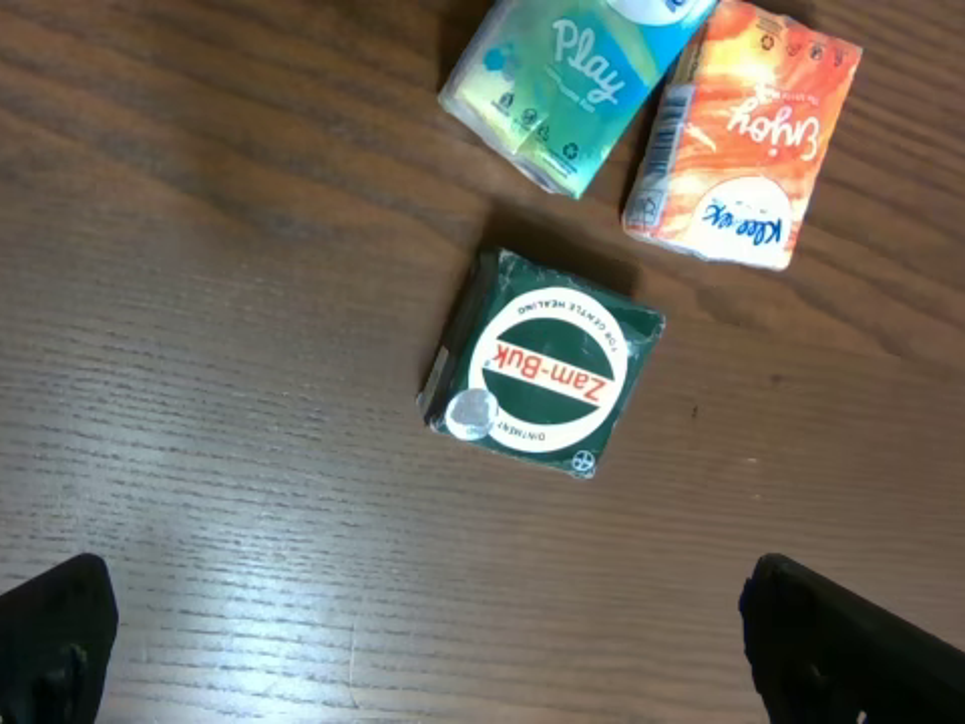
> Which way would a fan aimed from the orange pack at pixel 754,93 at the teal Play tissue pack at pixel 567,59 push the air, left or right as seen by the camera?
left
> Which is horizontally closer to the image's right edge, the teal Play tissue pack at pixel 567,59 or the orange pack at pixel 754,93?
the orange pack
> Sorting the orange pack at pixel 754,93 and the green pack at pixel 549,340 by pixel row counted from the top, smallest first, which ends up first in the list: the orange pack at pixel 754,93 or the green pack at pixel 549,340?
the orange pack
